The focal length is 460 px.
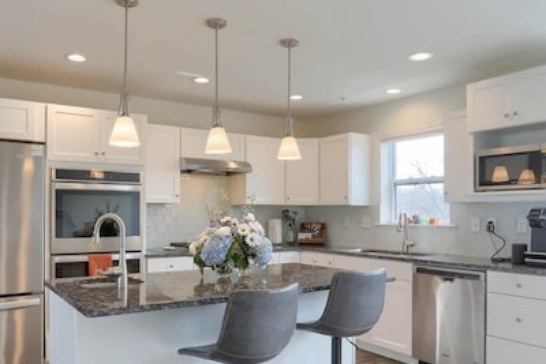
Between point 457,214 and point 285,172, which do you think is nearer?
point 457,214

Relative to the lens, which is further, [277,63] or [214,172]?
[214,172]

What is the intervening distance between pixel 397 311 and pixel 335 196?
150 centimetres

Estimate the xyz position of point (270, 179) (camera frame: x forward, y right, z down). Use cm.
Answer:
(526, -3, -2)

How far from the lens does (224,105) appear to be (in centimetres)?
516

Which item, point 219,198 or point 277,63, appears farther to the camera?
point 219,198

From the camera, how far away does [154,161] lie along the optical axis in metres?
4.43

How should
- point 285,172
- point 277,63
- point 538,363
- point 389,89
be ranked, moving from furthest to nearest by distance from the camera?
1. point 285,172
2. point 389,89
3. point 277,63
4. point 538,363

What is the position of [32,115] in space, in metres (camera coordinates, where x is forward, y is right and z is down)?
(3.57, -1.90, -0.53)

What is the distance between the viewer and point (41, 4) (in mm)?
2649

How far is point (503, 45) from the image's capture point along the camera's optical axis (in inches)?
137

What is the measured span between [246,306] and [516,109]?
2.75m

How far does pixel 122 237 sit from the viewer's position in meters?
2.36

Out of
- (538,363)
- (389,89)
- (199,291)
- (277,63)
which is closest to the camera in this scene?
(199,291)

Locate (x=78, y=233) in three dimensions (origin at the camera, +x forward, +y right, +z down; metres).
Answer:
(3.67, -1.60, 0.43)

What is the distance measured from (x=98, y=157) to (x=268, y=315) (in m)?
2.52

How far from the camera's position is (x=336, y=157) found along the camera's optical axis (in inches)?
203

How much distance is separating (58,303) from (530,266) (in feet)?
10.2

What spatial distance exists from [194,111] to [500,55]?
2906 mm

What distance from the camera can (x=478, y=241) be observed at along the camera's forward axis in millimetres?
4176

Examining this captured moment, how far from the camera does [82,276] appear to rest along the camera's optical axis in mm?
3642

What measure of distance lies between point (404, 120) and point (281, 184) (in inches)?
57.5

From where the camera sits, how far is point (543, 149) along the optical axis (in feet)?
11.3
